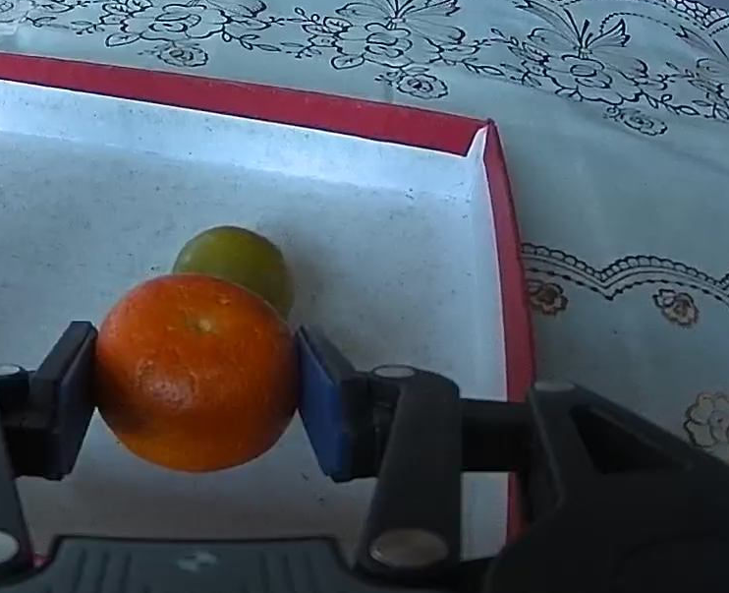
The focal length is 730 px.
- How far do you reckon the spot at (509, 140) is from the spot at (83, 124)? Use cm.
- My estimate is 18.4 centimetres.
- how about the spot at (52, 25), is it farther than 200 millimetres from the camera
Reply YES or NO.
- YES
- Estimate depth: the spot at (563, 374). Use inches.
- Close to 8.7 inches.
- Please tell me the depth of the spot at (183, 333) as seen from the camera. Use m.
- 0.125 metres from the camera.
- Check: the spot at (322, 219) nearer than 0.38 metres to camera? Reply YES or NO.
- YES
